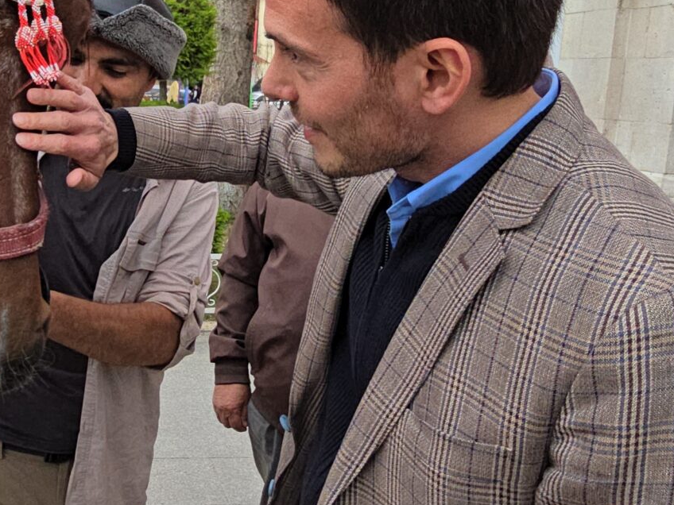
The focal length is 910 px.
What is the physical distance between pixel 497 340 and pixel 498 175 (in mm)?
198

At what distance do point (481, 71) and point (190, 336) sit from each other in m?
1.05

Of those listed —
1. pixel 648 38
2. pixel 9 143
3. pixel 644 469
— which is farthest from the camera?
pixel 648 38

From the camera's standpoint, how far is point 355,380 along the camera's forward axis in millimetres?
1322

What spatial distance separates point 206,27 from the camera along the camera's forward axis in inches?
689

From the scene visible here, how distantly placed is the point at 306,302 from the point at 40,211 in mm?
1396

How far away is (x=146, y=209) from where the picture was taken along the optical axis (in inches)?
77.2

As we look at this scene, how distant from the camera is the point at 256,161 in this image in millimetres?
1754

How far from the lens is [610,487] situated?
102 cm

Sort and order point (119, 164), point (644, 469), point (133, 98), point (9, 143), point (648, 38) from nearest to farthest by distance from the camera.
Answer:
point (644, 469) < point (9, 143) < point (119, 164) < point (133, 98) < point (648, 38)

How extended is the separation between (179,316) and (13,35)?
31.5 inches

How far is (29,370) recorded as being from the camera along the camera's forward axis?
1.34 metres

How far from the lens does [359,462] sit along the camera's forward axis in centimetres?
119

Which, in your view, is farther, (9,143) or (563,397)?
(9,143)

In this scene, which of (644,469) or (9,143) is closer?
(644,469)

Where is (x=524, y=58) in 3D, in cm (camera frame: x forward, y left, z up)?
(111, -21, 23)

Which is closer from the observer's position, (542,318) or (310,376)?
(542,318)

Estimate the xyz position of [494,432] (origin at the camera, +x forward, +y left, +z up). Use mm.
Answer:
(1084, -165, -197)

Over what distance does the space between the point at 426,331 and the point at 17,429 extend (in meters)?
1.11

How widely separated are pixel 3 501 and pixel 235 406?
1.10 metres

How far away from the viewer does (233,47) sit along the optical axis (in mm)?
7221

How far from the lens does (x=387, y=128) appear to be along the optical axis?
114 cm

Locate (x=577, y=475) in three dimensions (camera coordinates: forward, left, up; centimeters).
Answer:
(103, -24, -23)
